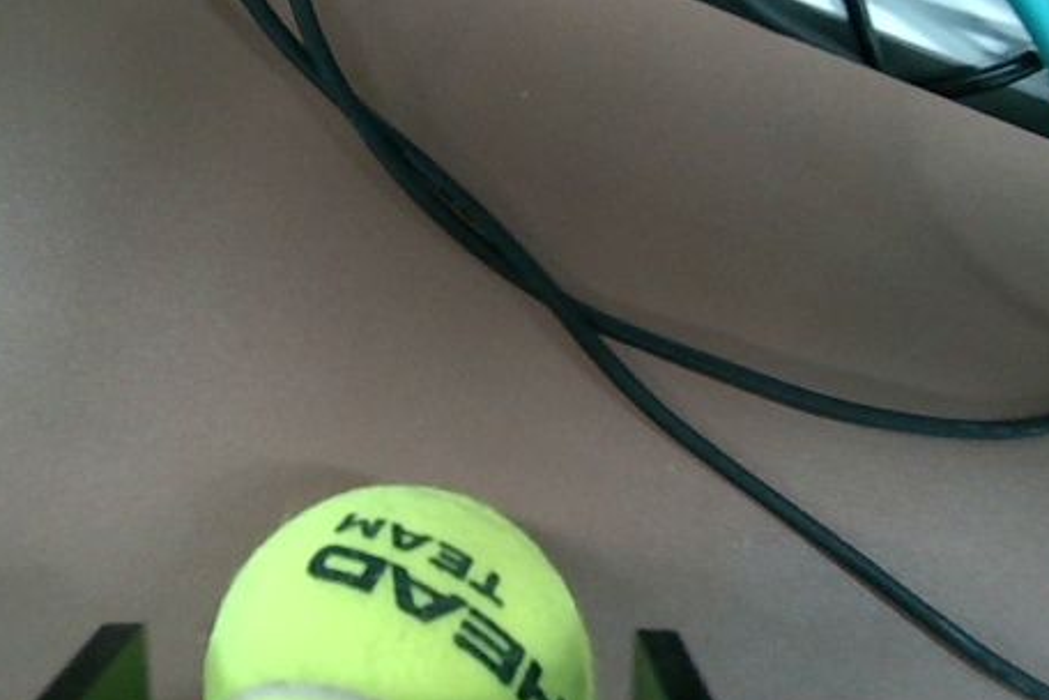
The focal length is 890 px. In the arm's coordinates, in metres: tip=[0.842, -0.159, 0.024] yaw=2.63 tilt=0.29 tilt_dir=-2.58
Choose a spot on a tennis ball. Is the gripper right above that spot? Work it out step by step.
Tennis ball: at (401, 662)
Where the gripper would land: (398, 655)
Offset right in the image ≈ -0.003 m
Offset up in the image ≈ 0.007 m
Image right, in the arm's axes = (cos(yaw), sin(yaw)) = (cos(2.63), sin(2.63)) = (-0.872, 0.490)
Image up, in the arm's axes = (-sin(yaw), cos(yaw)) = (-0.490, -0.872)
Move = offset right * image right + offset up * image up = -0.003 * (-0.872, 0.490) + 0.007 * (-0.490, -0.872) = (-0.001, -0.008) m
Target = tip + move = (0.842, -0.159) + (-0.001, -0.008) = (0.841, -0.167) m
Distance to move = sqrt((-0.001)^2 + (-0.008)^2) = 0.008 m
Lined up (within 0.02 m)? 0.008 < 0.02, so yes
